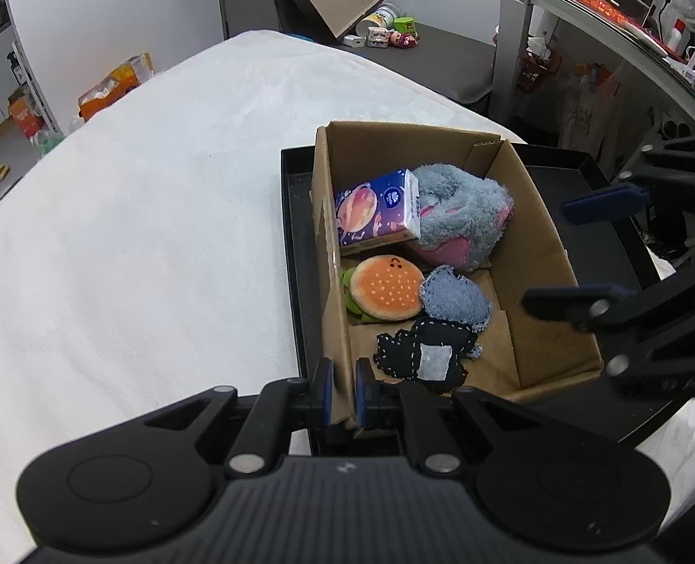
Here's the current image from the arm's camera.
Tell me: the point at 574,255 or the point at 431,409, which is nearer the camera?
point at 431,409
Distance from camera: which is greater, the point at 504,441 or the point at 465,200?
point at 465,200
Is the gap between the camera and the point at 466,47 smaller than 300 mm? Yes or no?
No
Need to know if the point at 361,20 is further from the camera than the point at 257,444. Yes or no?
Yes
